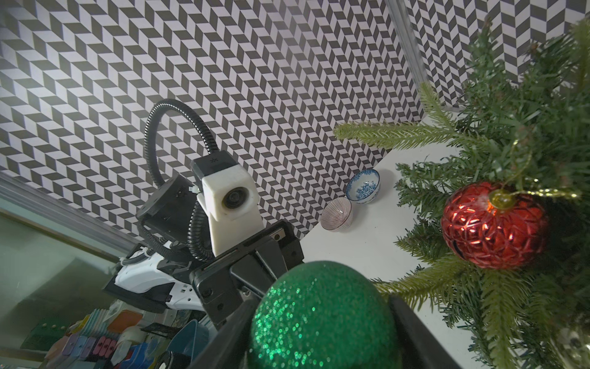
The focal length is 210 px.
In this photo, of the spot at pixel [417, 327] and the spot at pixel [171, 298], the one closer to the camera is the spot at pixel [417, 327].
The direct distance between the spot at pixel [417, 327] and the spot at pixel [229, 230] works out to 6 in.
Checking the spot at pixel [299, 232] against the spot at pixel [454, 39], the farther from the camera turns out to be the spot at pixel [299, 232].
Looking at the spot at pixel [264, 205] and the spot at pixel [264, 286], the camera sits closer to the spot at pixel [264, 286].
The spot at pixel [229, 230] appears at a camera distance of 7 in.
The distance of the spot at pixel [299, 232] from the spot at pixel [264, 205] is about 7 in.
